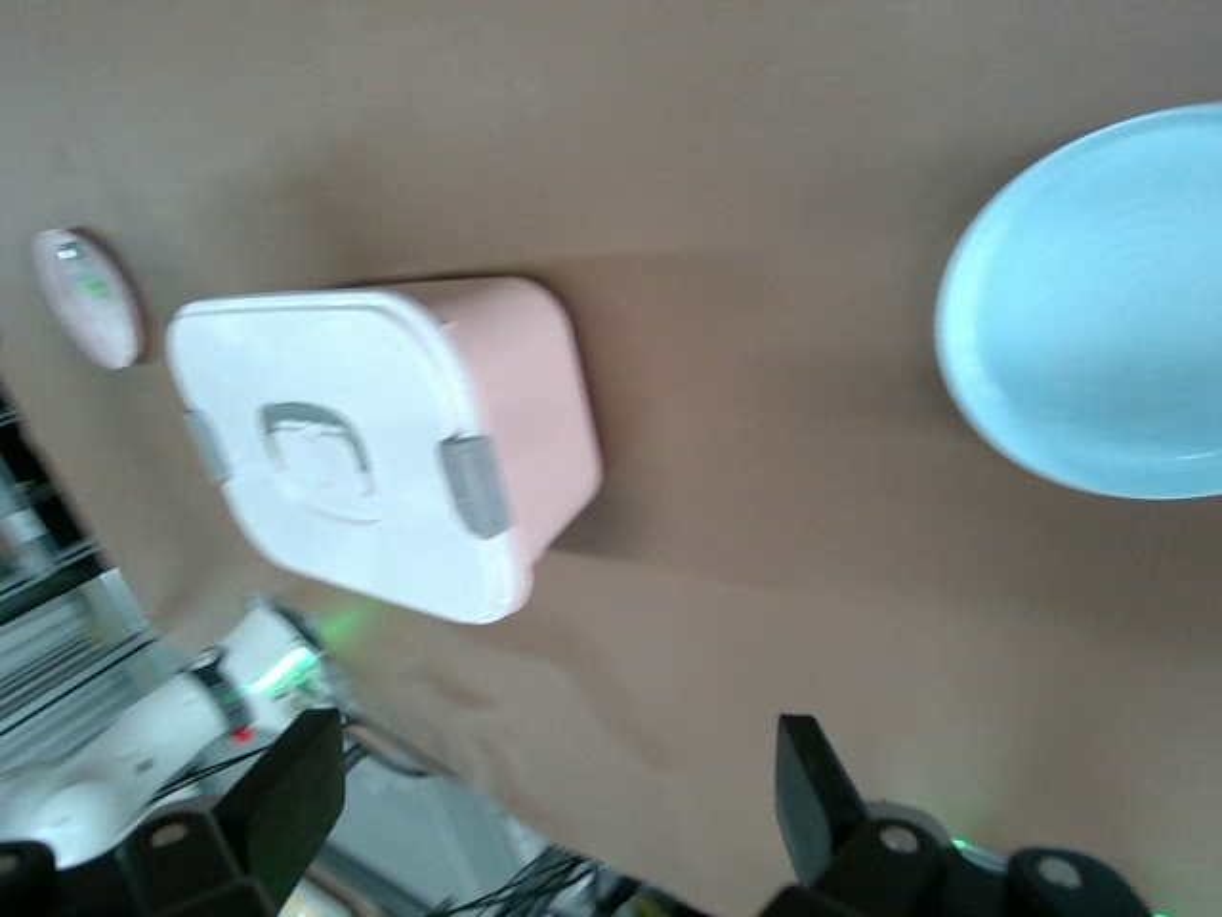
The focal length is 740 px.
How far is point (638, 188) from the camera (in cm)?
47.0
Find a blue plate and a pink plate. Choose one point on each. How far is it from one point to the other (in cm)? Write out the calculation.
Blue plate: pixel (1100, 308), depth: about 35.8 cm
Pink plate: pixel (84, 295), depth: about 95.5 cm
Offset in the image plane: about 94.1 cm
Depth offset = 95.5 - 35.8 = 59.7 cm
Distance = sqrt(offset in the image plane^2 + depth offset^2) = sqrt(94.1^2 + 59.7^2) = 111.4 cm
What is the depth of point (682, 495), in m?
0.568
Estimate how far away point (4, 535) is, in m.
1.976
